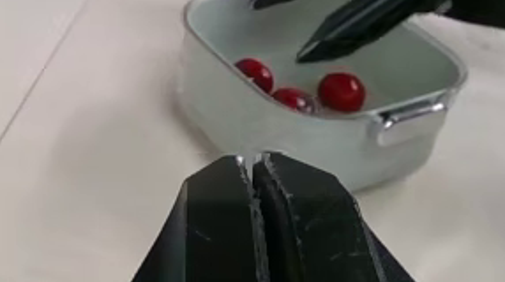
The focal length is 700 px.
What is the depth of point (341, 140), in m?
0.37
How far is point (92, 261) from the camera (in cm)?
35.5
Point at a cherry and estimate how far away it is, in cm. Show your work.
Location: (343, 94)
Edge pixels: (318, 92), (364, 92)
Apparent size = 364 - 318 = 46 px
True size: about 2.8 cm
Depth = focal length * true size / apparent size = 700 * 2.8 / 46 = 42.6 cm
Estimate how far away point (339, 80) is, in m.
0.43
